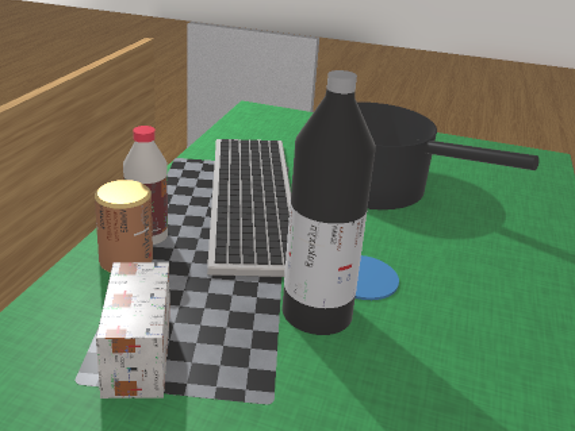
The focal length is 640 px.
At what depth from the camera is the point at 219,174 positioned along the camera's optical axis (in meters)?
1.090

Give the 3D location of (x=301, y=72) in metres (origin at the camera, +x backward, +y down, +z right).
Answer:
(-2.609, -0.595, 0.058)

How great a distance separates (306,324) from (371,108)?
529mm

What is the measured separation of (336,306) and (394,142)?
50.8cm

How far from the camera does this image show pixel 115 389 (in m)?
0.664

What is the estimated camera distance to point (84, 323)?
2.506 feet

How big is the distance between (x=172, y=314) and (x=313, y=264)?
192 mm

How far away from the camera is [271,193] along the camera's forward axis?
1.044m

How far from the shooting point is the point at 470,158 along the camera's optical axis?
98.6 centimetres

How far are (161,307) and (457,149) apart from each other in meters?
0.544

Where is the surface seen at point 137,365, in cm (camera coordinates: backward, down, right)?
(-65.0, 15.1, -15.2)

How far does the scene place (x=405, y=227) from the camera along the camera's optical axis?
101.7 cm

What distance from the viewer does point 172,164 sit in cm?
115.2

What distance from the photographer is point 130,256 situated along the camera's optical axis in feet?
2.739

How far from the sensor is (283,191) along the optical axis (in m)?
1.057

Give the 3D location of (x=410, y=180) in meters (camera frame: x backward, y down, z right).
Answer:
(-1.048, -0.058, 0.198)
